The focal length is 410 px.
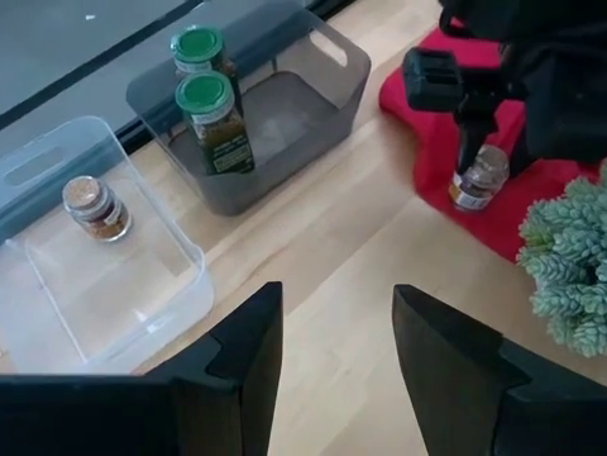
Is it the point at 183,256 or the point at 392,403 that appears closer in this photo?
the point at 392,403

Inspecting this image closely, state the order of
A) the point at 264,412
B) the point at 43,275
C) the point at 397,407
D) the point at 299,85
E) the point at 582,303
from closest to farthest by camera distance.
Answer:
the point at 264,412, the point at 582,303, the point at 397,407, the point at 43,275, the point at 299,85

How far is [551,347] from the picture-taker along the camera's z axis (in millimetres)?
342

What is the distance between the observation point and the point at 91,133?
36.4 centimetres

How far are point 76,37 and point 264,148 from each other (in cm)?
186.2

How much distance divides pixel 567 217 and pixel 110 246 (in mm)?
378

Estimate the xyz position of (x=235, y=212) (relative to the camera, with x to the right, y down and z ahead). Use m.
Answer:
(-0.065, -0.015, 0.392)

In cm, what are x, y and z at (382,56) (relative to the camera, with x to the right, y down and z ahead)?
(9.5, -20.7, 49.8)

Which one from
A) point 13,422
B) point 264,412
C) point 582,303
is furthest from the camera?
point 582,303

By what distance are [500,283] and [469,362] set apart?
1.106 feet

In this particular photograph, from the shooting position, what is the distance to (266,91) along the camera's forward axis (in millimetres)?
473

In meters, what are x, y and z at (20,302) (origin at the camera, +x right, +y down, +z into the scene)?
(-0.258, 0.067, 0.361)

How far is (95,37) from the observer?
1.81 m

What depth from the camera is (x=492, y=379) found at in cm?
6.1

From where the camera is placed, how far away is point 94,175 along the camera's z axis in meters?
0.41

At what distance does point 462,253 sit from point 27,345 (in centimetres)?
39.6

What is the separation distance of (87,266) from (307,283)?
207 millimetres

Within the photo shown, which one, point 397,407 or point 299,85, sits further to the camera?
point 299,85

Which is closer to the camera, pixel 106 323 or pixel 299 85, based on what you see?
pixel 106 323

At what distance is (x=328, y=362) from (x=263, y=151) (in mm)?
225

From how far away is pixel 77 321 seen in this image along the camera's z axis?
354mm

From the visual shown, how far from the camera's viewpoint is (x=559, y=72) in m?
0.24

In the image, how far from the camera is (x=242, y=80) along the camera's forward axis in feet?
1.56
